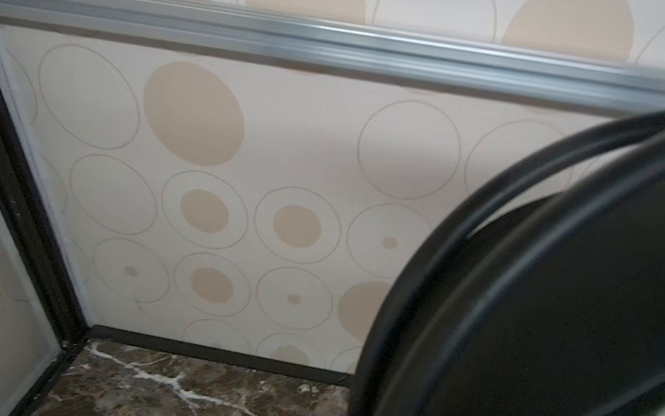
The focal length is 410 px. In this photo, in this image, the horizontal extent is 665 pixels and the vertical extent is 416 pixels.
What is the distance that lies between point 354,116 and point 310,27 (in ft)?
0.305

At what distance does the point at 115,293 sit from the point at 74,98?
26.7 centimetres

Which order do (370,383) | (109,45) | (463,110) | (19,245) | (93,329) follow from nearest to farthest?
(370,383) < (463,110) < (109,45) < (19,245) < (93,329)

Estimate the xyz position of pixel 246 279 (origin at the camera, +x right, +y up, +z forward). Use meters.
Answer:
(-0.111, -0.087, 0.540)

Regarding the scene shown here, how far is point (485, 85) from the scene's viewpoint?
32.9 cm

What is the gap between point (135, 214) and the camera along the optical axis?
514 mm

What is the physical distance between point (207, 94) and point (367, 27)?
0.577 ft

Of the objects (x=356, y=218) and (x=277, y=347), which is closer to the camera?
(x=356, y=218)

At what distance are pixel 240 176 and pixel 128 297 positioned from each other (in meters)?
0.273

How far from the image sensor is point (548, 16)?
12.63 inches

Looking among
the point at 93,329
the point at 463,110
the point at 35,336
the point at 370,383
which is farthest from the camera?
the point at 93,329

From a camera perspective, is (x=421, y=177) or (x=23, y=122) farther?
(x=23, y=122)

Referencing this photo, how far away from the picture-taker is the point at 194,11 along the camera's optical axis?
1.125ft

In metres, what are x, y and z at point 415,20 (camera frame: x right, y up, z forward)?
(0.071, 0.148, 0.342)

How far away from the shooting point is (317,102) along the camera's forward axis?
15.66 inches

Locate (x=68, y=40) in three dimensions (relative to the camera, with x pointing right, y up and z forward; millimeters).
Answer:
(-252, 150, 410)

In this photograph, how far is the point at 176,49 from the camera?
39.4 centimetres

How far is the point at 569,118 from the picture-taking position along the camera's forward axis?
0.361 metres

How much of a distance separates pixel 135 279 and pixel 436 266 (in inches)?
22.43

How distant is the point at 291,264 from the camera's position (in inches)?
20.26

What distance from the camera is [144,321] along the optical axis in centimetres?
61.2

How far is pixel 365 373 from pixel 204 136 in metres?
0.396

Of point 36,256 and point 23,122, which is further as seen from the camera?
point 36,256
